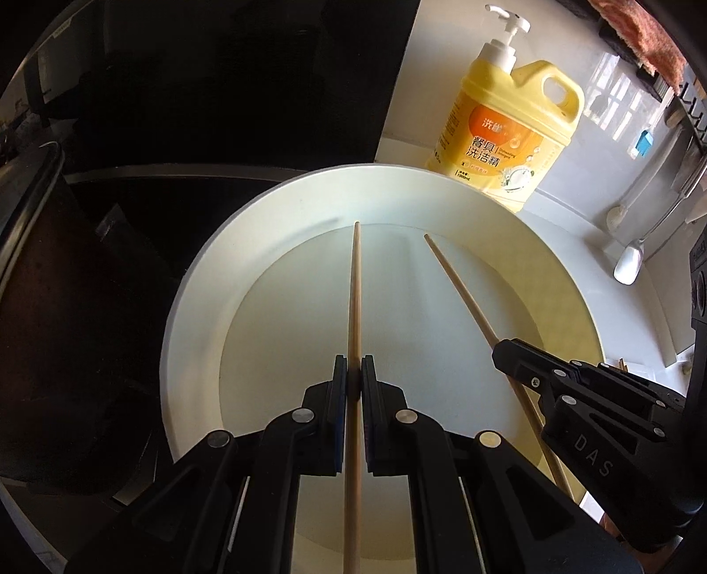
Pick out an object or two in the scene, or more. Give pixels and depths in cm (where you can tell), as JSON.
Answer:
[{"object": "white basin", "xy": [199, 283], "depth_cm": 12.1}, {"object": "lid", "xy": [20, 193]}, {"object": "wooden chopstick", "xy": [354, 309], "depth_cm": 15.1}]

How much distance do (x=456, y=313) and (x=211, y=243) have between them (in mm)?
174

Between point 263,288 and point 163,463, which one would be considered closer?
point 163,463

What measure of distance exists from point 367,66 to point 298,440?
0.262m

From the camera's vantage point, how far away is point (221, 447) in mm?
59

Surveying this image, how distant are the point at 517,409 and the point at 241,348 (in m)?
0.203

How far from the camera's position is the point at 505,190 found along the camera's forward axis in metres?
0.259

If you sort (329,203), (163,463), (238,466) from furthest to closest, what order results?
(329,203) > (163,463) > (238,466)

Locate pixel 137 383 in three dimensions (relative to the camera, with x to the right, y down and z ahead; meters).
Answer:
(-0.114, 0.047, 0.104)

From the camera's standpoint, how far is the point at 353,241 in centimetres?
21.3

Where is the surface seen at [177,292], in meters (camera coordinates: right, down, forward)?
(-0.082, -0.002, 0.108)

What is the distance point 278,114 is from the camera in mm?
217

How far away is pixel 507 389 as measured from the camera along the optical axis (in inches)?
6.86

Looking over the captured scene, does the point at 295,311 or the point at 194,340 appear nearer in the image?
the point at 194,340

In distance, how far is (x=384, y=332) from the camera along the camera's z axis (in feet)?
0.588

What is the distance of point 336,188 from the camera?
184 millimetres

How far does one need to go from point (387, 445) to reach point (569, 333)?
205 millimetres

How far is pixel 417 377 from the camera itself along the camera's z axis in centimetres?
16.8
